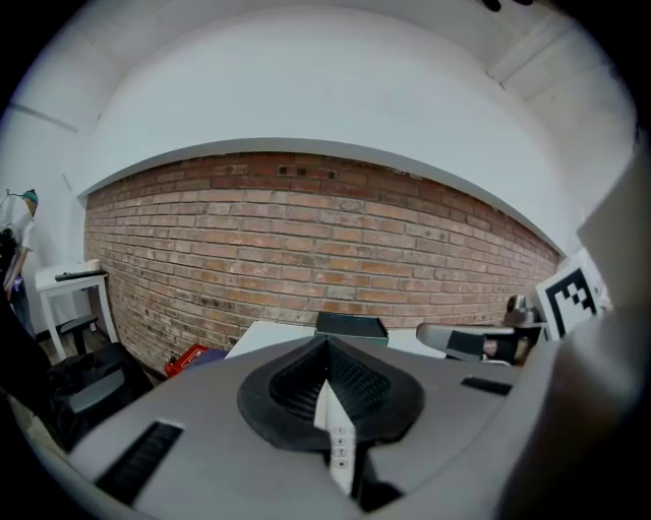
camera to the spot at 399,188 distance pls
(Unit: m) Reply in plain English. The spot at 399,188 has a depth from the camera of 0.585 metres.
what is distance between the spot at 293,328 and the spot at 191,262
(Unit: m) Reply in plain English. A straight line from the spot at 293,328 to the spot at 191,262 would be 0.556 metres long.
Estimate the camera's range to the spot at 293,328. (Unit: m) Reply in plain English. The photo places the spot at 293,328 at a depth of 0.589 metres.
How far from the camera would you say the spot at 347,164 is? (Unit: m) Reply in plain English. From where the picture was taken, the spot at 347,164 is about 0.569 metres away.
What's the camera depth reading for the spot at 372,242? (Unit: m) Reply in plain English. Measured from the camera, the spot at 372,242 is 0.602 metres away.
